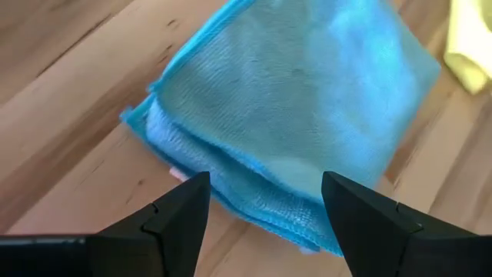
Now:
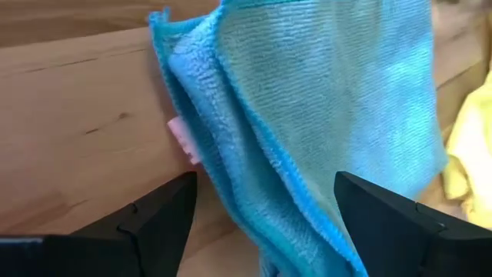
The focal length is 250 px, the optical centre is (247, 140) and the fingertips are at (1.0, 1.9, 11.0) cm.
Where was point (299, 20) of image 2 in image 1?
[220, 52]
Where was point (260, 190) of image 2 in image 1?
[251, 188]
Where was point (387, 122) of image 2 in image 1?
[352, 71]
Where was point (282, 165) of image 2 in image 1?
[255, 166]
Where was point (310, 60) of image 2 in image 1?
[245, 74]
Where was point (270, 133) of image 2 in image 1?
[234, 150]
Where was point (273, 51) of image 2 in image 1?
[212, 87]
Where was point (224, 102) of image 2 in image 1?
[193, 146]
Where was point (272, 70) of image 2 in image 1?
[219, 101]
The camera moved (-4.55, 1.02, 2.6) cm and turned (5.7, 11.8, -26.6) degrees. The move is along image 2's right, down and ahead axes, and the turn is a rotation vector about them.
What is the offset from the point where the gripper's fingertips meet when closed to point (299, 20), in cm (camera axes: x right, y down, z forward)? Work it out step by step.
Same point in image 1: (220, 52)
Lens distortion: small
Corrected for the turn = (220, 52) rotated by (-5.7, -11.8, 26.6) degrees = (207, 62)
Disparity in x = 207 - 299 = -92 px
Pixels from centre = 207 - 247 = -40 px
Depth = (focal length * move right - pixels from centre * move ahead) / disparity = (250 * (-4.55) - (-40) * 2.6) / (-92) = (-1137.5 - (-104)) / (-92) = -1033.5 / (-92) = 11.2 cm
Right of the camera = (x - centre x) * depth / focal length = (299 - 247) * 11.2 / 250 = 2.3 cm
Down from the camera = (y - centre y) * depth / focal length = (20 - 140) * 11.2 / 250 = -5.4 cm
Offset = (right, down, depth) - fingertips = (2.3, -5.4, 11.2) - (1.0, 1.9, 11.0) = (1.3, -7.3, 0.2) cm
If I closed now, would that point be between the fingertips? no
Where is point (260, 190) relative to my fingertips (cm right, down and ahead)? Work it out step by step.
Same point in image 1: (251, 188)
Lens distortion: small
Corrected for the turn = (251, 188) rotated by (-5.7, -11.8, 26.6) degrees = (171, 200)
Disparity in x = 171 - 260 = -89 px
Pixels from centre = 171 - 247 = -76 px
Depth = (focal length * move right - pixels from centre * move ahead) / disparity = (250 * (-4.55) - (-76) * 2.6) / (-89) = (-1137.5 - (-197.6)) / (-89) = -939.9 / (-89) = 10.6 cm
Right of the camera = (x - centre x) * depth / focal length = (260 - 247) * 10.6 / 250 = 0.6 cm
Down from the camera = (y - centre y) * depth / focal length = (190 - 140) * 10.6 / 250 = 2.1 cm
Offset = (right, down, depth) - fingertips = (0.6, 2.1, 10.6) - (1.0, 1.9, 11.0) = (-0.4, 0.2, -0.4) cm
If I closed now, would that point be between the fingertips? yes
